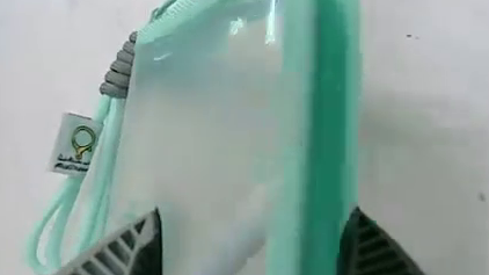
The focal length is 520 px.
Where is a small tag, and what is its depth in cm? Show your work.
Location: (79, 134)
Edge pixels: (67, 174), (83, 117)
Apparent size = sqrt((83 - 67)^2 + (174 - 117)^2) = 59 px
Actual size: about 2.9 cm
Depth = focal length * actual size / apparent size = 520 * 2.9 / 59 = 25.6 cm
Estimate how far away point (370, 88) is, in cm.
18.7
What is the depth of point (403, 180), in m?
0.174
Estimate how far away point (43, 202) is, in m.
0.296
